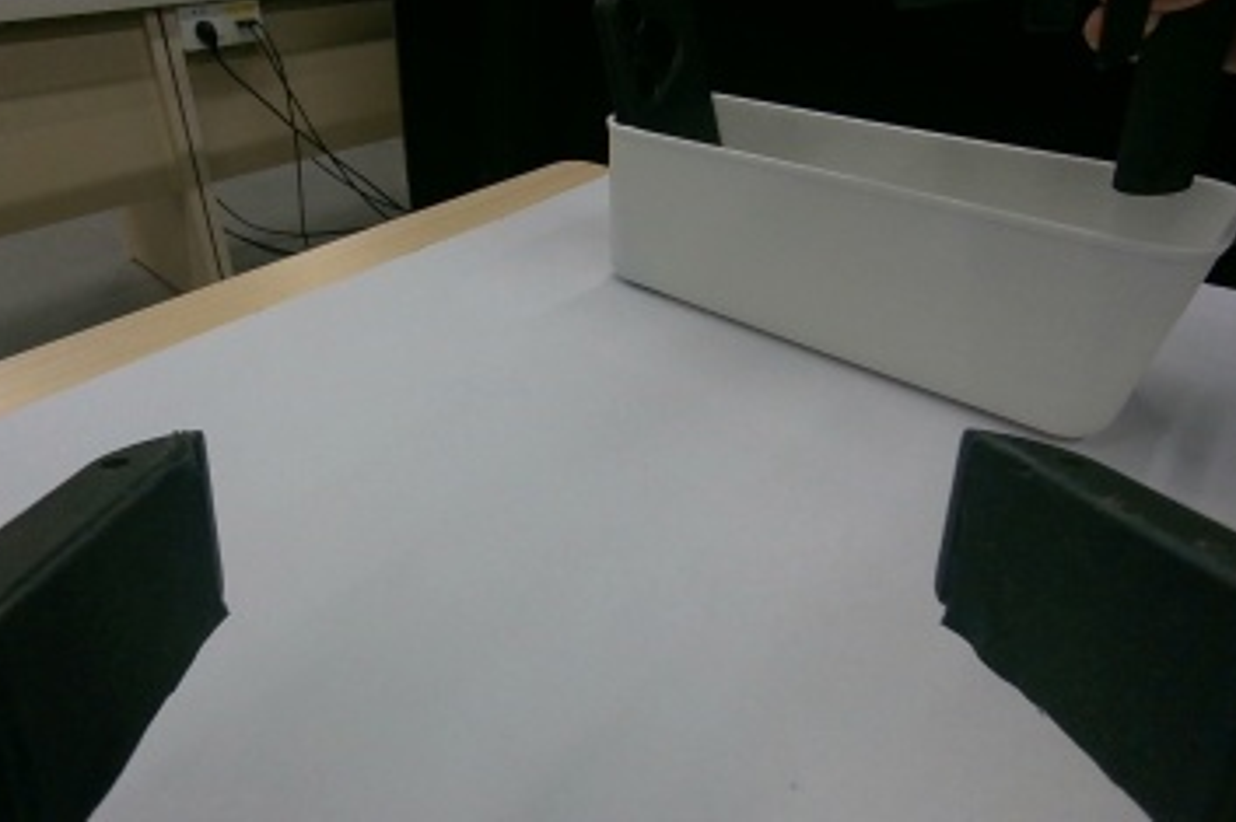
Prompt: how big is the bin lengthwise
[a] 10 inches
[b] 6 inches
Response: a

Prompt: What distance separates the case from the camera?
[a] 16 inches
[b] 9 inches
Response: a

